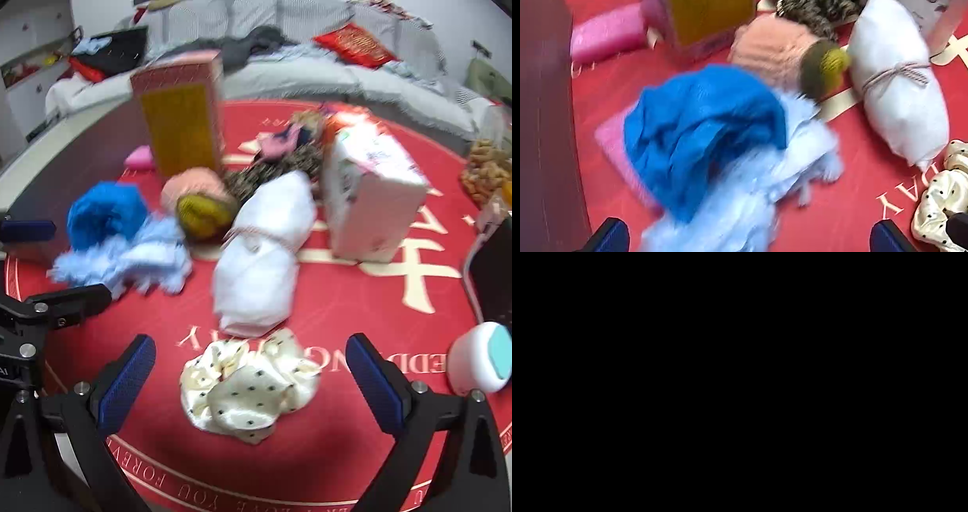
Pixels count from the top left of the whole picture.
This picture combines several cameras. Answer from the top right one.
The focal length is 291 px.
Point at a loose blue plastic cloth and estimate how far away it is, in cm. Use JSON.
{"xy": [699, 130], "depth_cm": 10.8}
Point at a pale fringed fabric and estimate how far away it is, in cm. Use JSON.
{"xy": [727, 225], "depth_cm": 12.8}
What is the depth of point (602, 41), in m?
0.21
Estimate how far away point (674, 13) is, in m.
0.17
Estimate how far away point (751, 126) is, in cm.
12.5
